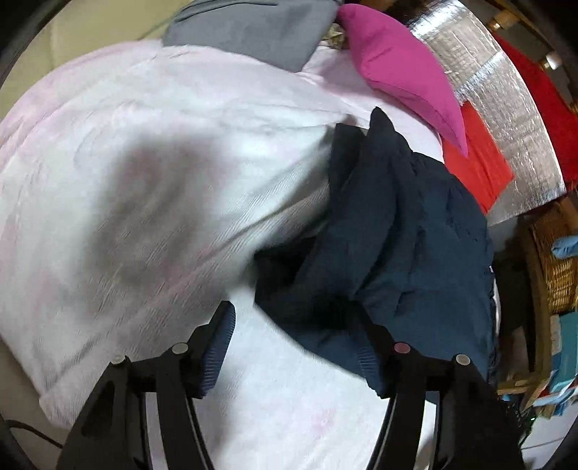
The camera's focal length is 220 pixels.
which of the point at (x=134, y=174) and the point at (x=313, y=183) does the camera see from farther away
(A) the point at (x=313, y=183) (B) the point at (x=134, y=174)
A
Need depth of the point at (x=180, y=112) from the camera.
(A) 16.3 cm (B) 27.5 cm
A
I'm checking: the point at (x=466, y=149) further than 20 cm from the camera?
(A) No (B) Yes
B
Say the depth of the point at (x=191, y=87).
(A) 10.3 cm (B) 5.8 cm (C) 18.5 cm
C
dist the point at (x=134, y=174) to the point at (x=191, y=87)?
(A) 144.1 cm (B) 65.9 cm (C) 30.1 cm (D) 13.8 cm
D
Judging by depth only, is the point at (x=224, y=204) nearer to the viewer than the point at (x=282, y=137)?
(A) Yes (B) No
A
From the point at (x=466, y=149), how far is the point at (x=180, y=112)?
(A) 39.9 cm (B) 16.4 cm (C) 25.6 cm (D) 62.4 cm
D
